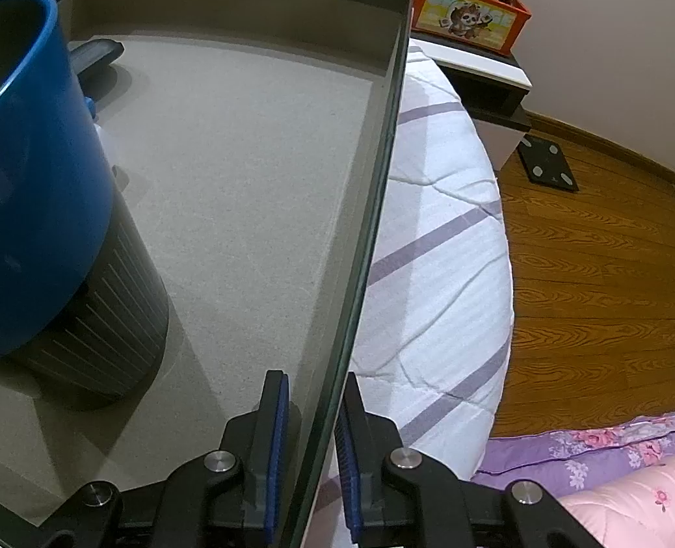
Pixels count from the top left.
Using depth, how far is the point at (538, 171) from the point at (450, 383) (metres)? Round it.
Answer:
1.41 m
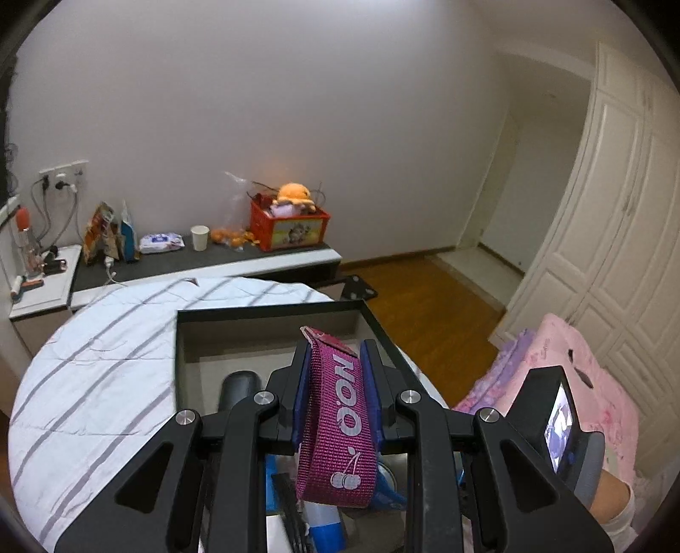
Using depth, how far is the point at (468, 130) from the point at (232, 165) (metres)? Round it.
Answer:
2.04 m
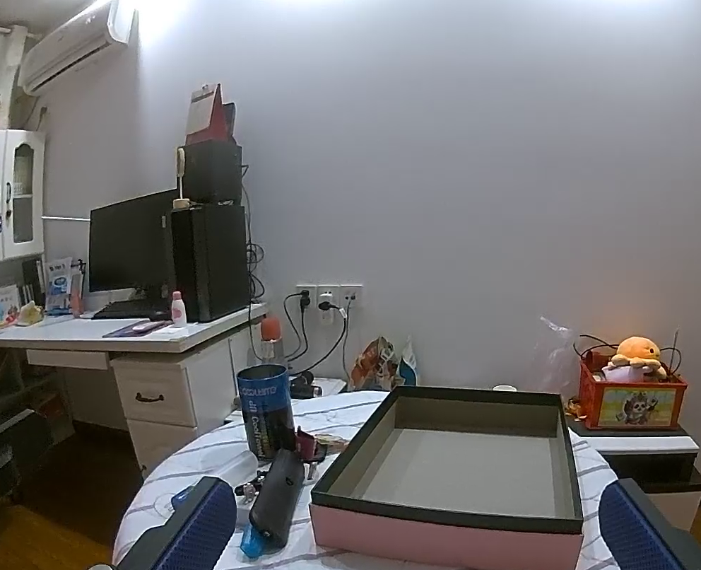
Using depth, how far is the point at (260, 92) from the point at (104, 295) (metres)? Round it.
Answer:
1.18 m
